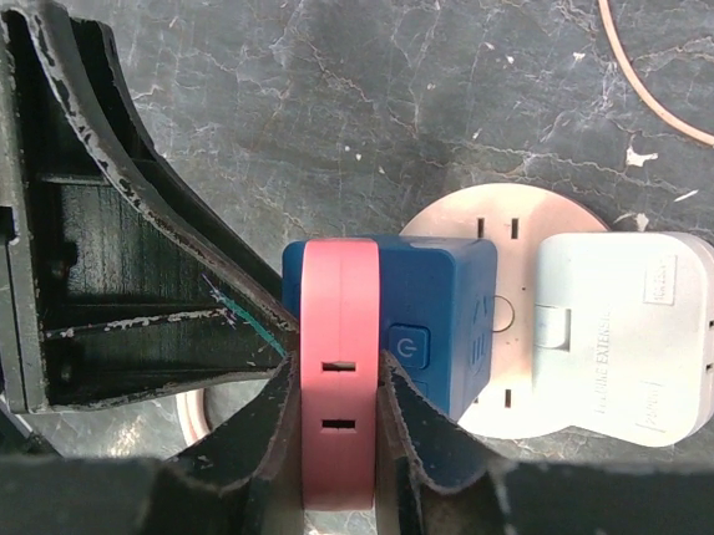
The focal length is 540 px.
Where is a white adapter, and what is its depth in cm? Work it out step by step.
Location: (629, 285)
Edge pixels: (623, 439), (633, 233)
Span in pixels = √((633 - 623)² + (439 - 233)²) = 206 px
True span ≈ 6.5 cm
Depth = focal length · true span / span in pixels = 540 · 6.5 / 206 = 17.0 cm
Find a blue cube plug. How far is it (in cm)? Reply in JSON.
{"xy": [439, 270], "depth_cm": 15.6}
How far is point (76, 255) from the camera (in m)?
0.14
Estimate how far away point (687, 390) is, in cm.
15.3
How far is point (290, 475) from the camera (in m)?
0.08
